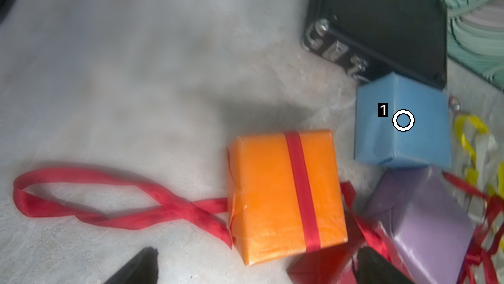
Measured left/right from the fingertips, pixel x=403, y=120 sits 23.3 centimetres right.
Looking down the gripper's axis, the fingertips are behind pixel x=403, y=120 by 23.6 centimetres.
